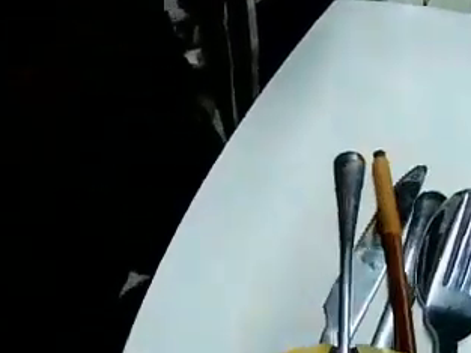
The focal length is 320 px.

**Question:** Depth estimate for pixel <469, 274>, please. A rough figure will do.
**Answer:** 11 cm

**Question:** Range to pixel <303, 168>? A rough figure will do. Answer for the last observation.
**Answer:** 18 cm

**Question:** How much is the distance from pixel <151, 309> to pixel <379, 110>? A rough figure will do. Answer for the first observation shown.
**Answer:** 19 cm

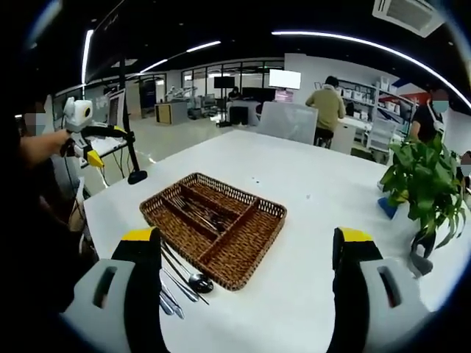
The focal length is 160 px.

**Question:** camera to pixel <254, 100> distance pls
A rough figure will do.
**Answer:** 440 cm

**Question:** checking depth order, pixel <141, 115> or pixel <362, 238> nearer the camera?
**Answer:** pixel <362, 238>

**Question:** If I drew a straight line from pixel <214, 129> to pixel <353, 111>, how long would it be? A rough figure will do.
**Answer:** 407 cm

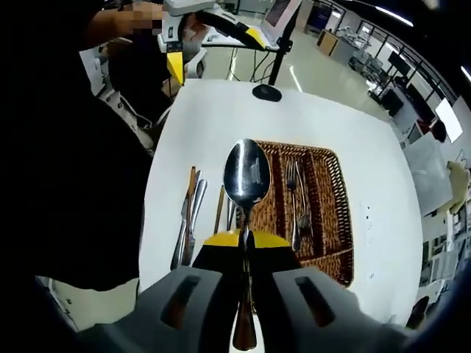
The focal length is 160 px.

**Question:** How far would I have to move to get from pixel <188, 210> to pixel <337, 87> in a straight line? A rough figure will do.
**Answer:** 321 cm

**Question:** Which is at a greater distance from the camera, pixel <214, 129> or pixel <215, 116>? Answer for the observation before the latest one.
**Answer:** pixel <215, 116>

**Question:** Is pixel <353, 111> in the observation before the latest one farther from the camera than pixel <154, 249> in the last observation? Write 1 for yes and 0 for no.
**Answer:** 1

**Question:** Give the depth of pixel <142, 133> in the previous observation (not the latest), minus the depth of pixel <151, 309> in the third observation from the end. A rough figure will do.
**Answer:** 363 cm

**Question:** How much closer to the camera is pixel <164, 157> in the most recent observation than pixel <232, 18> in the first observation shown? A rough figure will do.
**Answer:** 11 cm

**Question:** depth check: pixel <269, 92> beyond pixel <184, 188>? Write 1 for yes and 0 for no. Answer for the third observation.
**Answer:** 1

